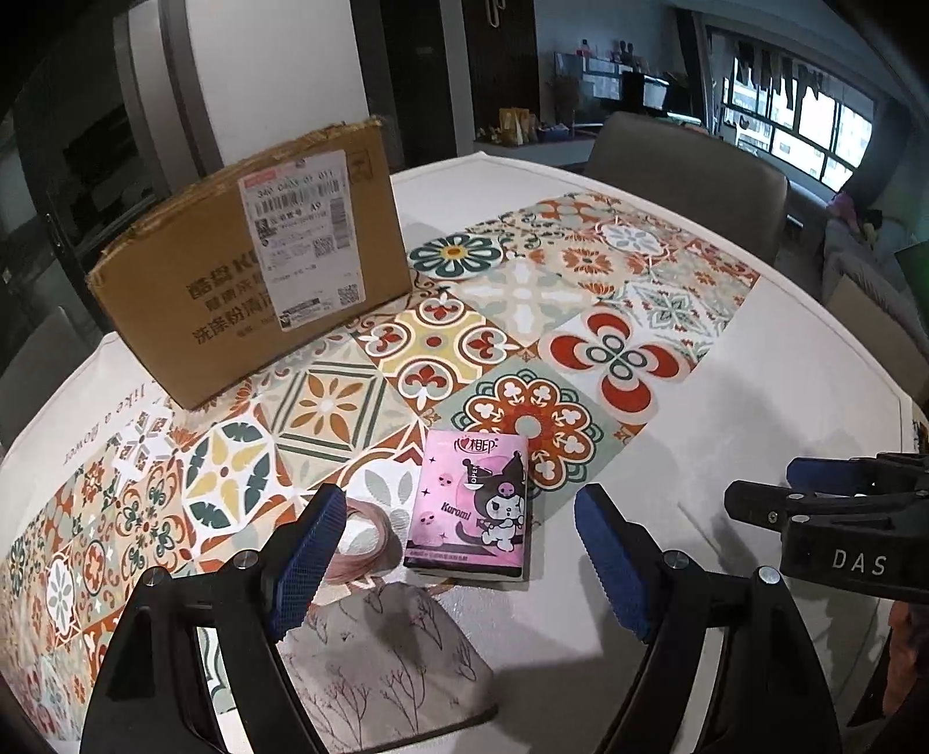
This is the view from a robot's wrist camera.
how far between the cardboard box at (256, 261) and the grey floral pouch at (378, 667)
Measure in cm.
24.5 centimetres
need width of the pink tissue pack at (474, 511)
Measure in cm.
5.0 centimetres
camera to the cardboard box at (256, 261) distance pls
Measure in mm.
202 millimetres
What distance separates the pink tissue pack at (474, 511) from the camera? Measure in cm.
14.9 centimetres
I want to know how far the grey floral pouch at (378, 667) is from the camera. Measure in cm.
11.4 centimetres
